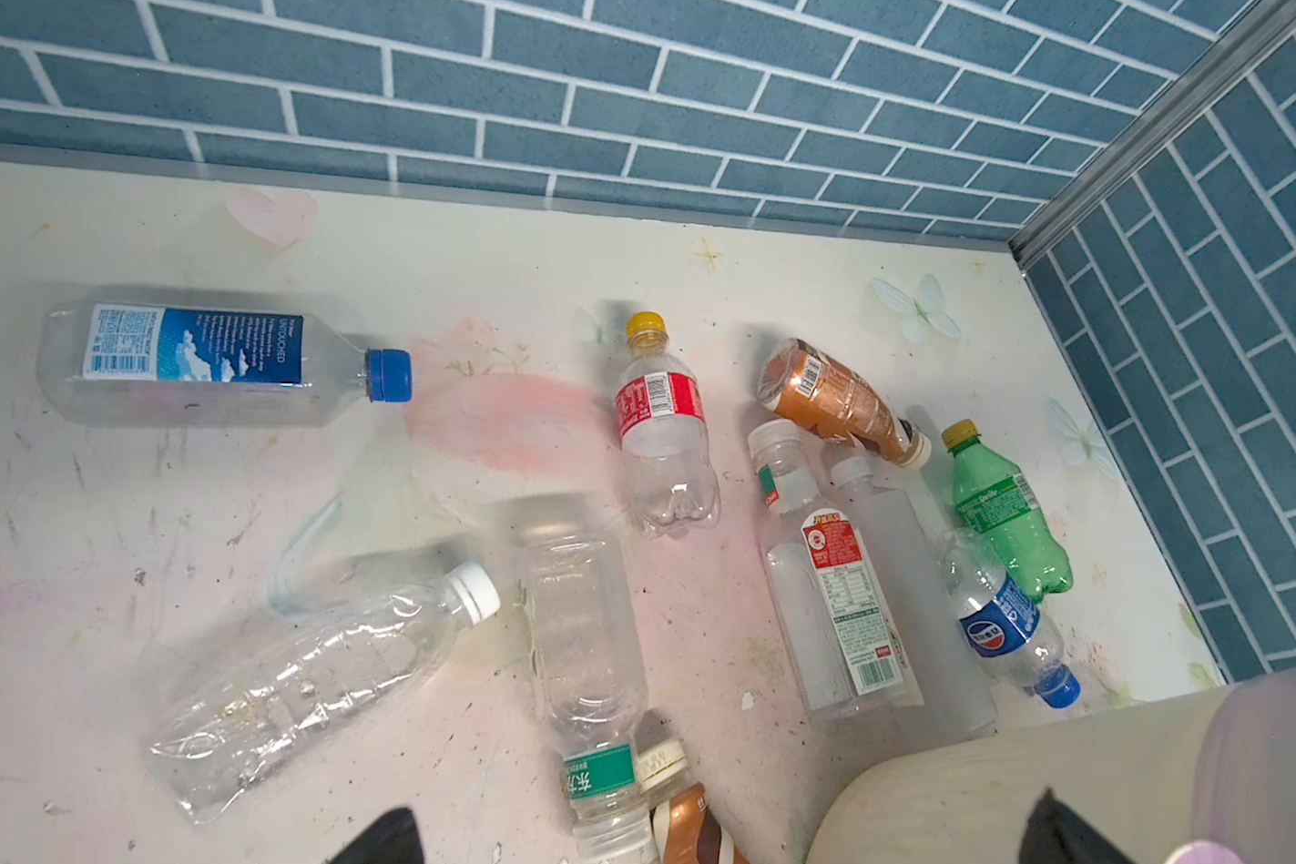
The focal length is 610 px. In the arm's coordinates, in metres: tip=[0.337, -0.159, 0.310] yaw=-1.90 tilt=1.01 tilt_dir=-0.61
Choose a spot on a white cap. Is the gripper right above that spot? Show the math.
White cap: pixel (472, 587)
Going straight down, the gripper lands at: (491, 830)
Gap right in the image ≈ -0.032 m
Gap up in the image ≈ 0.112 m
Image right, in the arm's axes = (cos(yaw), sin(yaw)) = (cos(-1.90), sin(-1.90)) = (-0.323, -0.946)
Image up, in the arm's axes = (-sin(yaw), cos(yaw)) = (0.946, -0.323)
Move = gap right · image right + gap up · image up = -0.032 · (-0.323, -0.946) + 0.112 · (0.946, -0.323) = (0.116, -0.006) m
New position = tip + move = (0.337, -0.159) + (0.116, -0.006) = (0.453, -0.165) m
Distance to move = √(0.116² + (-0.006)²) = 0.116 m
Lined up (within 0.02 m)? 0.116 ≥ 0.02, so no
